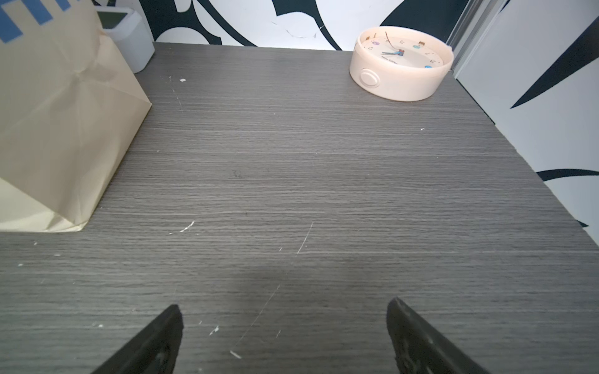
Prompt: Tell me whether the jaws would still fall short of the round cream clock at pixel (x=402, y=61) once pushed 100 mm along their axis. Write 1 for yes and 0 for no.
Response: 1

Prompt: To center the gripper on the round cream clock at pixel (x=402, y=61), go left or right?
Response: Measured against the claw, the round cream clock at pixel (x=402, y=61) lies right.

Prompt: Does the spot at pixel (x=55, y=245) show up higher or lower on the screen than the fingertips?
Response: In the photo, the spot at pixel (x=55, y=245) appears higher than the fingertips.

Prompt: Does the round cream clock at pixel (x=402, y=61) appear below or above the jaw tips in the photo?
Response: The round cream clock at pixel (x=402, y=61) appears above the jaw tips in the photo.

